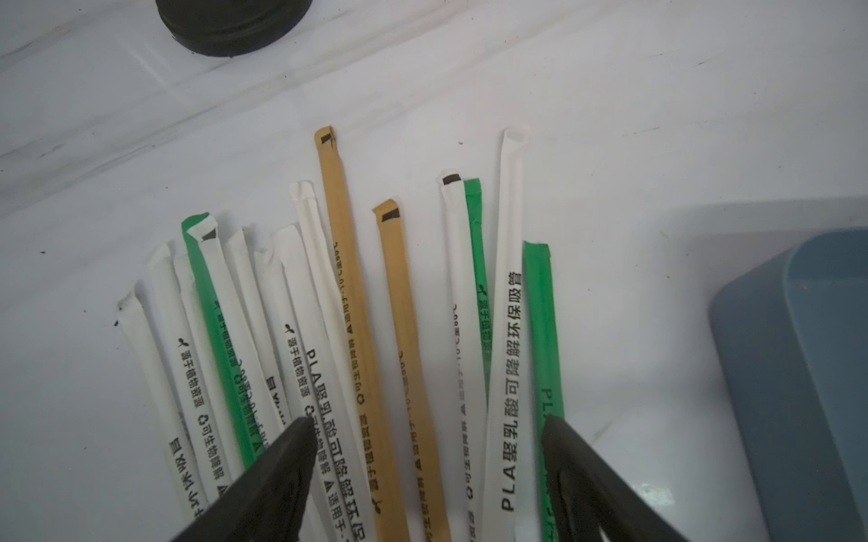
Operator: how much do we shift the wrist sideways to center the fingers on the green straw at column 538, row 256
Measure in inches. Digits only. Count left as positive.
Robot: -2.1
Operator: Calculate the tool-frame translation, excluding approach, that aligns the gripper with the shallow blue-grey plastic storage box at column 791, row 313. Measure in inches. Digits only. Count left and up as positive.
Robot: [-4.7, 1.1]
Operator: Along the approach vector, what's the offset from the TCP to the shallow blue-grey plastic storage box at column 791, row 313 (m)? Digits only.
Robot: 0.021
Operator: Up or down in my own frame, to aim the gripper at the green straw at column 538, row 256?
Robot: up
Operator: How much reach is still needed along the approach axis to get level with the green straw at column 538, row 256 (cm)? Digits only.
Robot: 7.5
